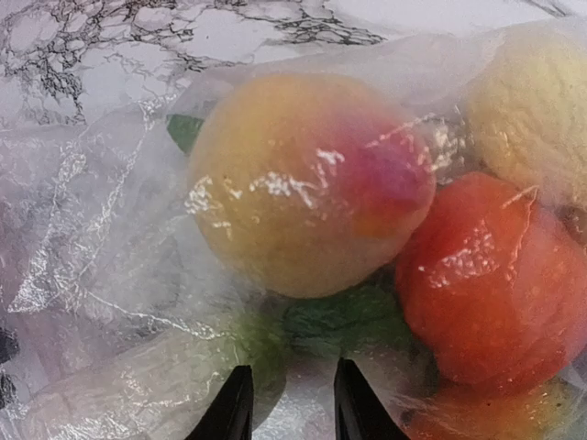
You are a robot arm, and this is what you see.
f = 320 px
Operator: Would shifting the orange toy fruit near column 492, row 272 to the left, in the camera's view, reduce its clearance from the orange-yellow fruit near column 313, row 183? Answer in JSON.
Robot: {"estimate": "yes"}
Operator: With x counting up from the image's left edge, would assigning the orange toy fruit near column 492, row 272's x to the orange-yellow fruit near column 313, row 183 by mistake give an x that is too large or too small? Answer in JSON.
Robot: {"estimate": "too large"}
